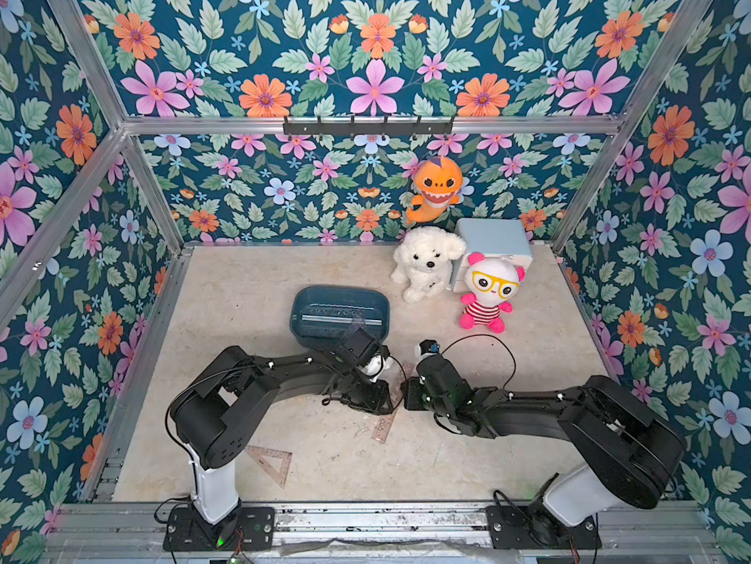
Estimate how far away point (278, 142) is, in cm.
101.0
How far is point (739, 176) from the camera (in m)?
0.69
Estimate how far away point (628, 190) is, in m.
0.97
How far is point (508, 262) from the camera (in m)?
0.98
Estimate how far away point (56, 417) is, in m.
0.78
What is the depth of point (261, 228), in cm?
122.3
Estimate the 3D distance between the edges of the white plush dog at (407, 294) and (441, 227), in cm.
20.9
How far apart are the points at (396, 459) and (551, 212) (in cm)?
84.4
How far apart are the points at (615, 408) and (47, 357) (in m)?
0.95
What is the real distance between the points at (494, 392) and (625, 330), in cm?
54.0
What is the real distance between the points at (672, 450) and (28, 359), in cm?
98.7
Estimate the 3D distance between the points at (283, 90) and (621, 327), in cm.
100.1
